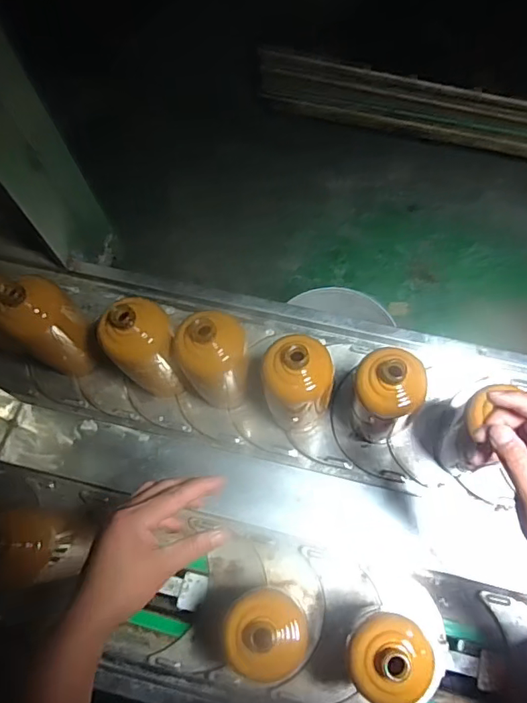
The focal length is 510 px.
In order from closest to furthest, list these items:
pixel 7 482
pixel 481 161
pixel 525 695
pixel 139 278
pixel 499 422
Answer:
1. pixel 499 422
2. pixel 525 695
3. pixel 7 482
4. pixel 139 278
5. pixel 481 161

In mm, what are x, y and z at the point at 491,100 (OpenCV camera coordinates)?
(662, -721, 1489)

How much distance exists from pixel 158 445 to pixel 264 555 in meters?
0.203

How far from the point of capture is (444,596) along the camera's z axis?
61.0 centimetres

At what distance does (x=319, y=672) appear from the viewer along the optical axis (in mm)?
583

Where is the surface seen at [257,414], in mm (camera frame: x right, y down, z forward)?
(-6, 92, 730)

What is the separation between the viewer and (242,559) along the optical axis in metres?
0.652

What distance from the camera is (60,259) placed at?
2.541ft

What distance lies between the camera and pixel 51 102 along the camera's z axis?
1537 mm

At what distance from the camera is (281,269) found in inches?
61.83

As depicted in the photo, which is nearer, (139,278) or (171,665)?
(171,665)

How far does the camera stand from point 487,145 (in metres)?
1.577

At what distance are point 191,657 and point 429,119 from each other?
5.195 ft

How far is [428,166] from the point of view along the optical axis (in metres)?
1.677

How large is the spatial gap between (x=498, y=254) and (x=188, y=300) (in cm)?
110.2

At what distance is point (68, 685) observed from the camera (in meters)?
0.359

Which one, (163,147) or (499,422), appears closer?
(499,422)

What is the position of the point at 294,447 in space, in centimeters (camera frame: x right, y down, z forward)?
(4.4, 13.2, 68.9)

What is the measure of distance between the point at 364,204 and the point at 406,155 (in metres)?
0.201

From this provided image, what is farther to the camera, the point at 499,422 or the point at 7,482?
the point at 7,482

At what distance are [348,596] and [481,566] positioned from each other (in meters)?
0.177

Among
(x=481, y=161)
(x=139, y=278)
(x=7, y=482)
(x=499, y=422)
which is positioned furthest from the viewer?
(x=481, y=161)

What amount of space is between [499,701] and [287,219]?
1.319 m
